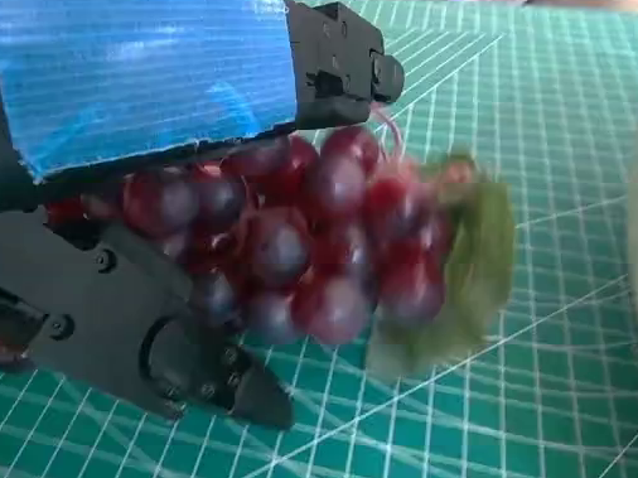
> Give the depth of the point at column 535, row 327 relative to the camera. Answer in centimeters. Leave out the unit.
17.2
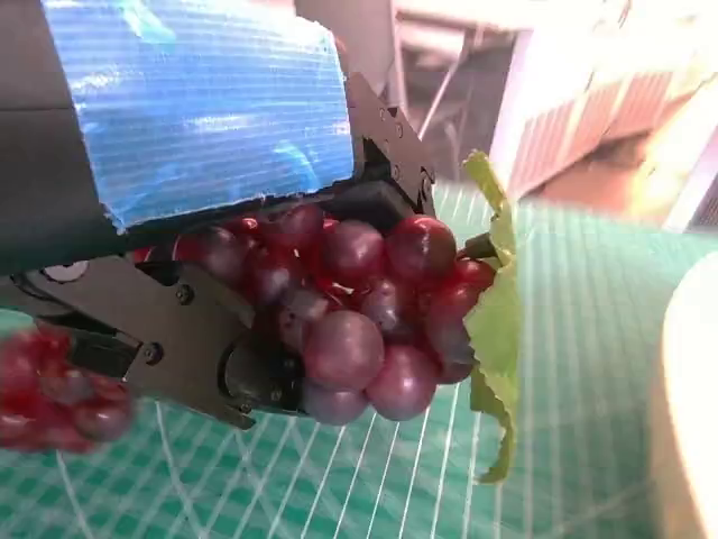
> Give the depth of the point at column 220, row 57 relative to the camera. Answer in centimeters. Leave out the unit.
6.3
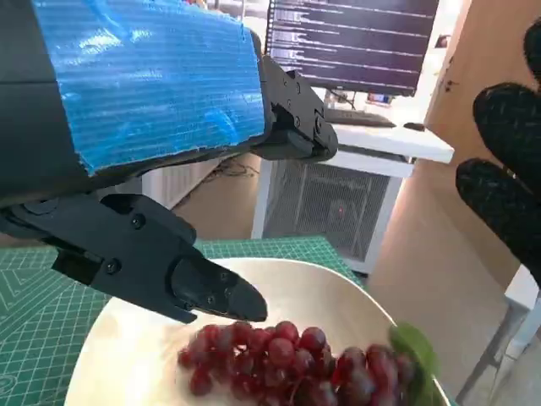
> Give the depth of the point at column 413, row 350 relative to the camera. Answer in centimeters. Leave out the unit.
24.5
